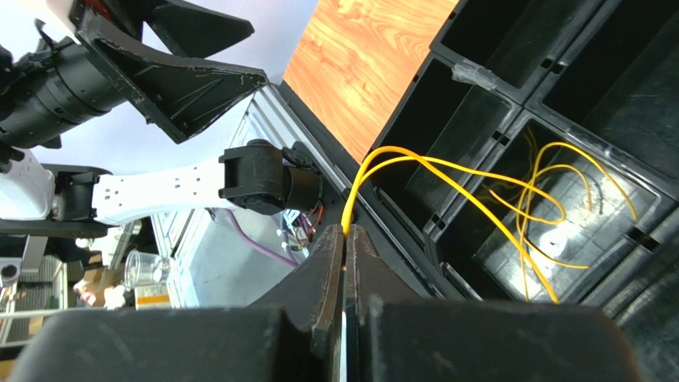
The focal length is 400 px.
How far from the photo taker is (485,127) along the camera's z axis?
41.8 cm

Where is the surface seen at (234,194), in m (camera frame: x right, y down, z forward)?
(-0.131, 0.005, 0.506)

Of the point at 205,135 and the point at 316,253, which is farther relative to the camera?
the point at 205,135

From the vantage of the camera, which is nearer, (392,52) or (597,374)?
(597,374)

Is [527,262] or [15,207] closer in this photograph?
[527,262]

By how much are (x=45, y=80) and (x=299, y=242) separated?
15.72 inches

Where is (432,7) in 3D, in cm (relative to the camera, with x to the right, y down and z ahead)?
(11.7, -23.0, 49.8)

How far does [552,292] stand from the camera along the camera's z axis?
33.9cm

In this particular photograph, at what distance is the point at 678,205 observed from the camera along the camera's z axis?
0.231 m

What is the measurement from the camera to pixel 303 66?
69.8cm

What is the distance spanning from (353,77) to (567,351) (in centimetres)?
59.1

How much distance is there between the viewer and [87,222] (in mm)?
542

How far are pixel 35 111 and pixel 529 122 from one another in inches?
14.74

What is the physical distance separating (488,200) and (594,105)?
11.8cm

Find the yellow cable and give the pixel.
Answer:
(494, 219)

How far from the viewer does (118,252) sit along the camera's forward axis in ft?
4.469

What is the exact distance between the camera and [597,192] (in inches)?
13.04

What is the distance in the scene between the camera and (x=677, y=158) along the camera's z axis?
0.290 m
